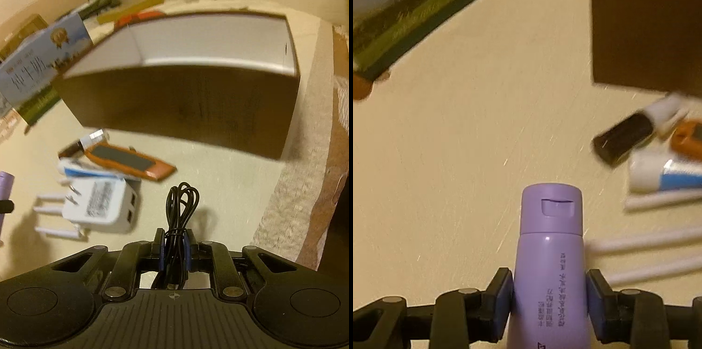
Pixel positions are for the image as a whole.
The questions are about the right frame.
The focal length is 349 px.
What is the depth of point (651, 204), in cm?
24.4
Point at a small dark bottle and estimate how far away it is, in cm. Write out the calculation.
Location: (630, 137)
Edges: (631, 114), (648, 138)
Apparent size = sqrt((648 - 631)**2 + (138 - 114)**2) = 29 px
Actual size ~ 2.3 cm
Distance = focal length * actual size / apparent size = 349 * 2.3 / 29 = 27.7 cm
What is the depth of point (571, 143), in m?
0.280
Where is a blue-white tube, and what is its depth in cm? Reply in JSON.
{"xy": [695, 177], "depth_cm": 22.5}
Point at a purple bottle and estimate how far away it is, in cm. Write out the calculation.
Location: (548, 259)
Edges: (513, 277), (584, 277)
Apparent size = 584 - 513 = 71 px
Actual size ~ 2.9 cm
Distance = focal length * actual size / apparent size = 349 * 2.9 / 71 = 14.3 cm
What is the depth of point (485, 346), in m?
0.209
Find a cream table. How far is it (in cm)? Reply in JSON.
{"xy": [397, 184], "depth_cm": 27.9}
